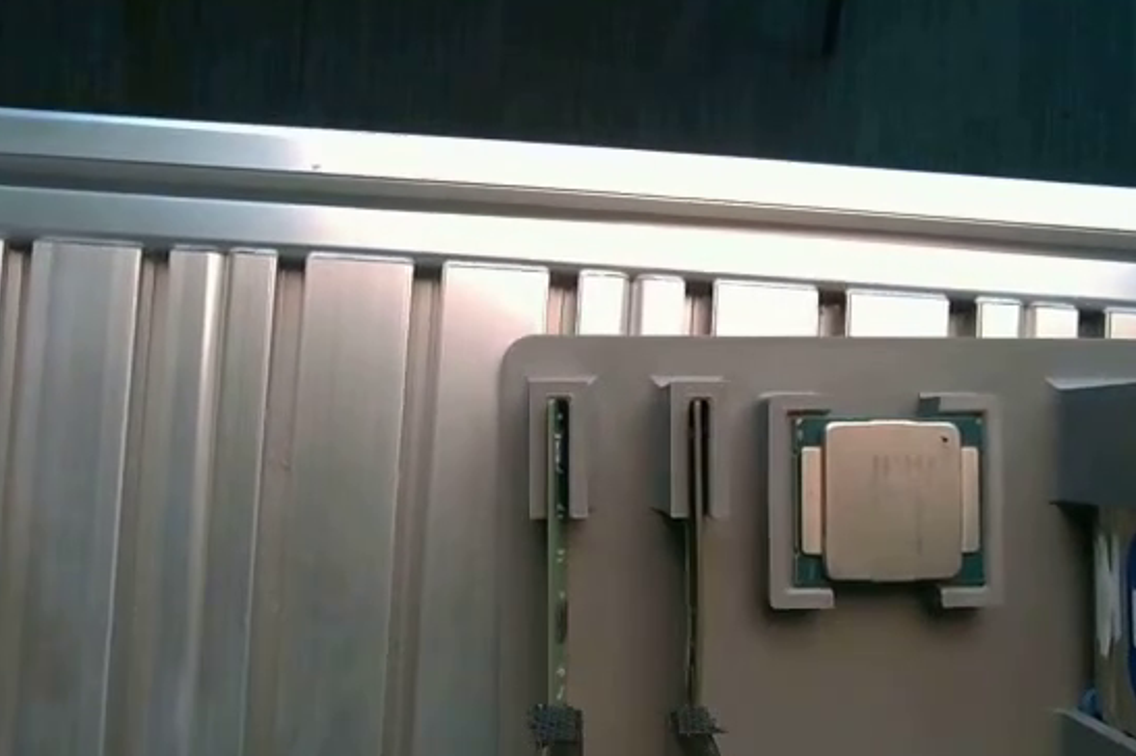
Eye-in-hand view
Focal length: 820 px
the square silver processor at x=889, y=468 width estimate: 38mm
